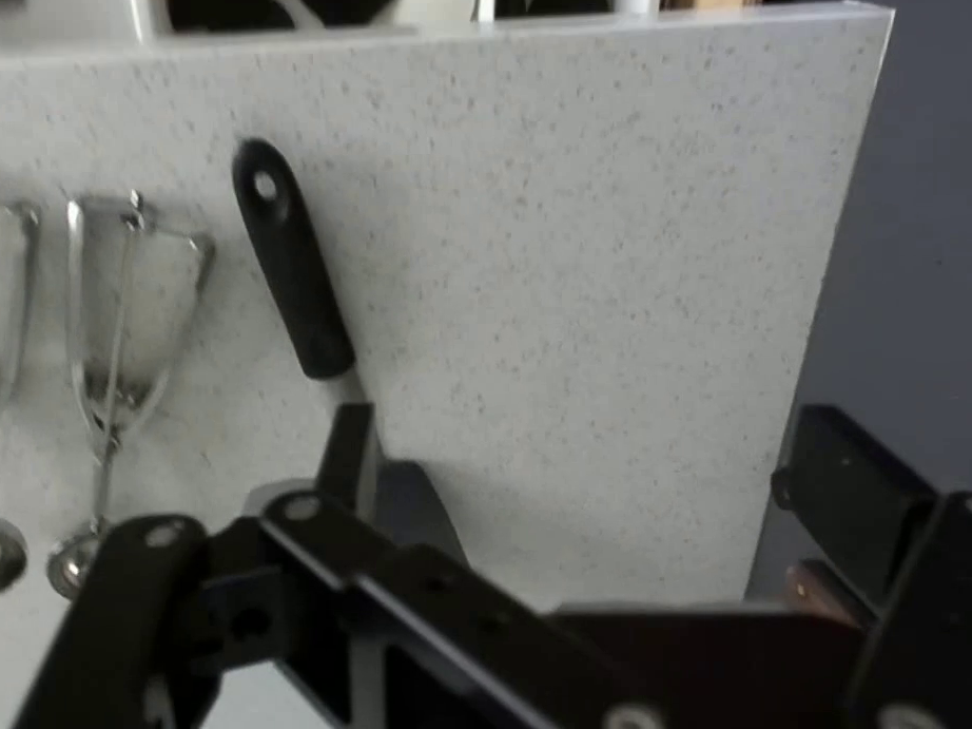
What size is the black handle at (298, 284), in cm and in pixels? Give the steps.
True size ≈ 12.1 cm
Edges: (250, 139), (330, 379)
Size in the image = √((330 - 250)² + (379 - 139)²) = 253 px
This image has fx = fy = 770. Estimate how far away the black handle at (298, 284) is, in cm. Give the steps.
Depth = focal length · true size / size in the image = 770 · 12.1 / 253 = 36.8 cm
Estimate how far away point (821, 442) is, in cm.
14.7
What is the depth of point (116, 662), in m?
0.09
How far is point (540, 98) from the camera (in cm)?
35.1
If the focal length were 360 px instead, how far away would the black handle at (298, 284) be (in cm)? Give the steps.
Depth = focal length · true size / size in the image = 360 · 12.1 / 253 = 17.2 cm
